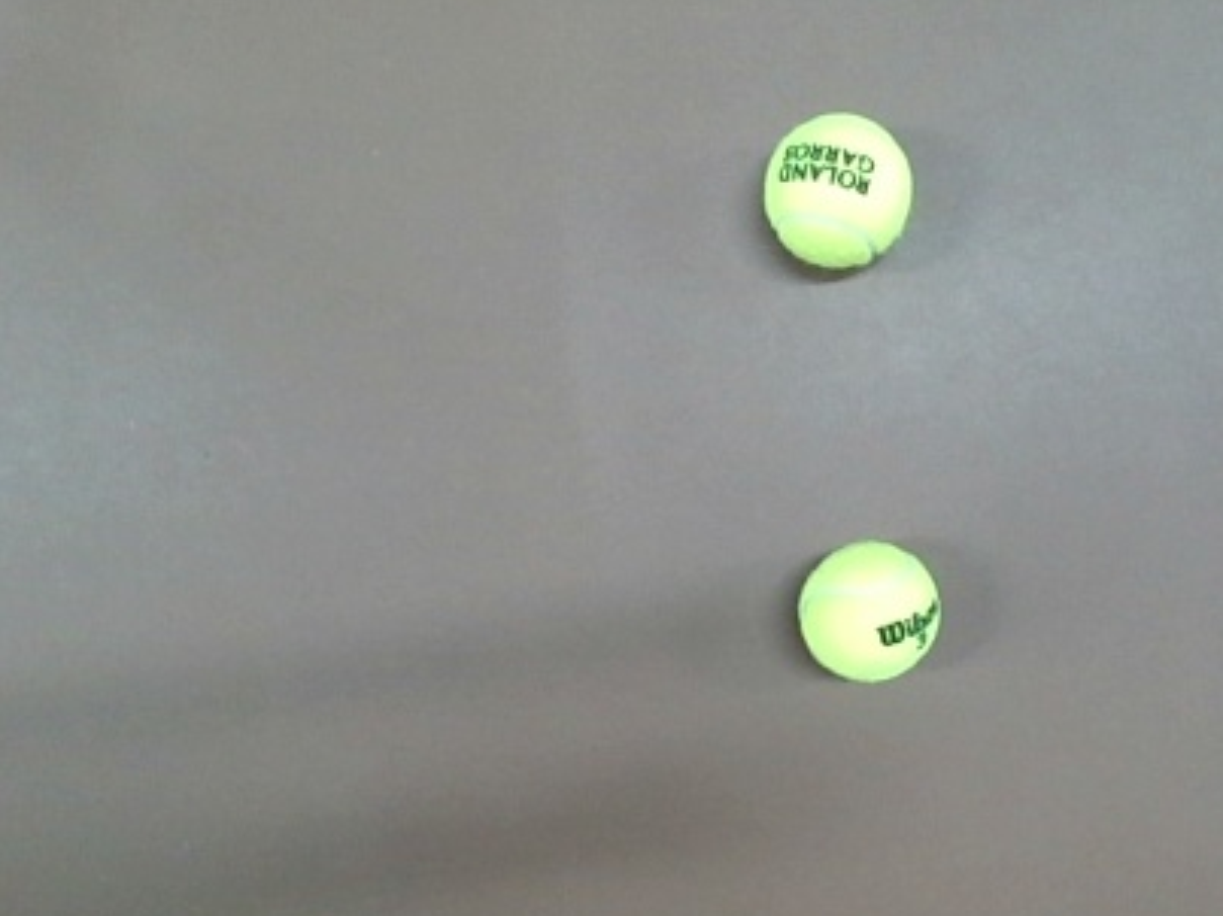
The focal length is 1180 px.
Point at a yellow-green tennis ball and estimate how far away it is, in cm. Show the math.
Position in the image: (842, 177)
Edge pixels: (839, 113), (839, 268)
Span in the image = 268 − 113 = 155 px
Actual span ≈ 6.6 cm
Distance = focal length × actual span / span in the image = 1180 × 6.6 / 155 = 50.2 cm
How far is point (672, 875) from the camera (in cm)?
63.5
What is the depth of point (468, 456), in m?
0.600
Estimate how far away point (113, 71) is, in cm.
57.2
